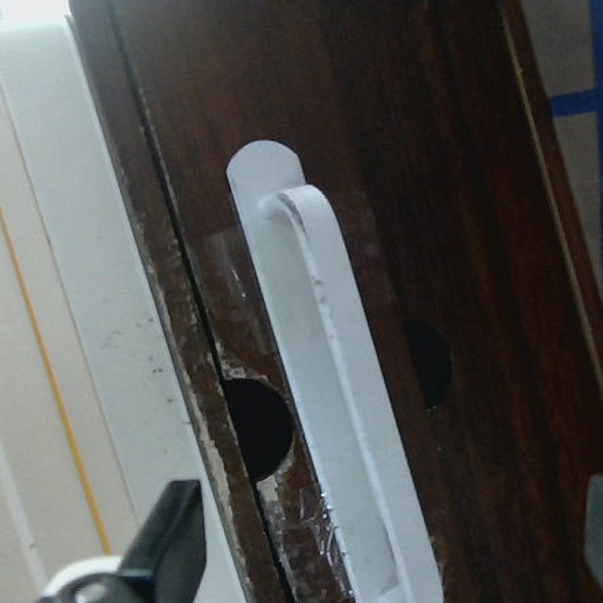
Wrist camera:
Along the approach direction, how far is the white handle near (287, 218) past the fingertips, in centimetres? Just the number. 7.6
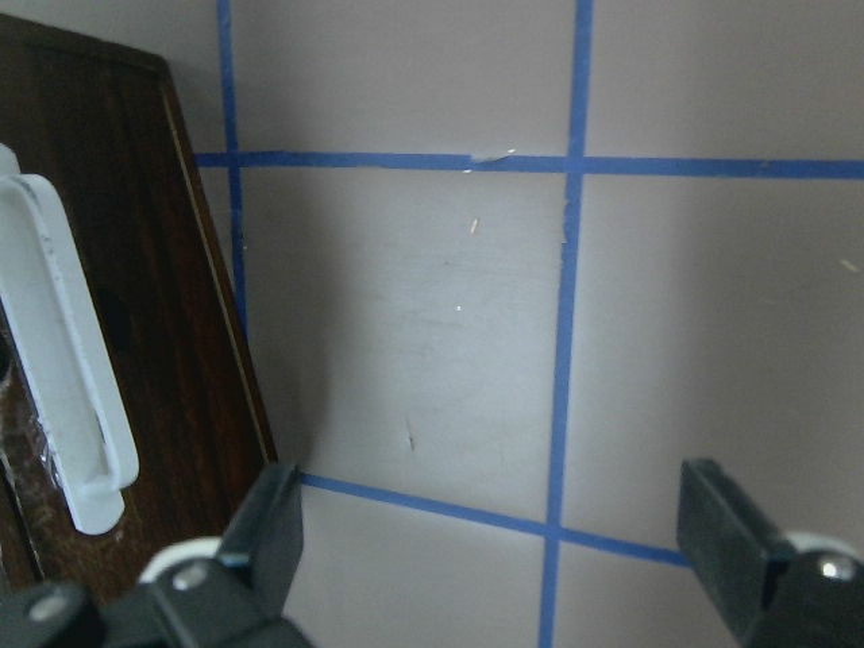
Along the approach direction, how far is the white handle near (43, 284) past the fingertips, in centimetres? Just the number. 14.8
